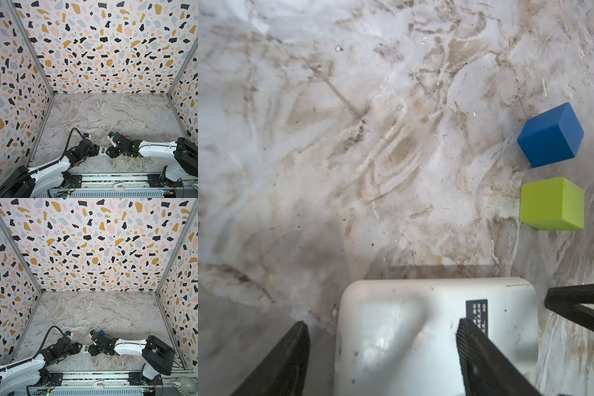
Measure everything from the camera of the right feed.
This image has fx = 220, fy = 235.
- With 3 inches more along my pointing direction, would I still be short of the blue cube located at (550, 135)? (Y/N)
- Y
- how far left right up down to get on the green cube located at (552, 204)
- right by 4.8 inches, then up by 0.7 inches
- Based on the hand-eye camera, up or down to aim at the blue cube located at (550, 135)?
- up
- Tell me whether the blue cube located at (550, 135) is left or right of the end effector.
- right
